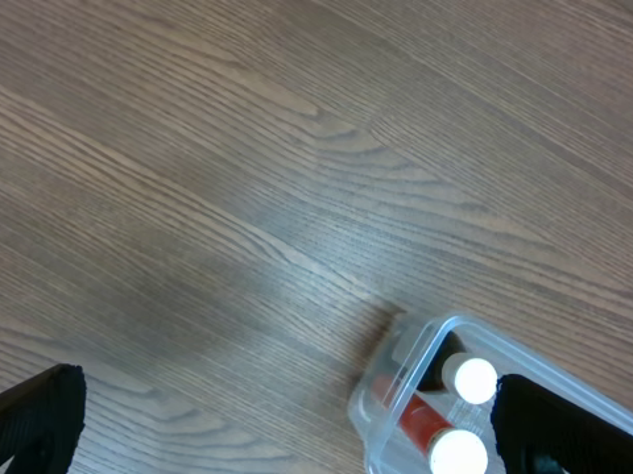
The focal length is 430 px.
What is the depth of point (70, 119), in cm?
35.8
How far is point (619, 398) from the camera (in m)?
0.42
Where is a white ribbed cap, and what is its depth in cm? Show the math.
Position in the image: (460, 445)
Edge pixels: (429, 451), (485, 451)
Size in the image = 485 − 429 = 56 px
True size ≈ 3.4 cm
Depth = focal length × true size ÷ size in the image = 430 × 3.4 ÷ 56 = 26.1 cm
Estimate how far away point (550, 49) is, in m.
0.42
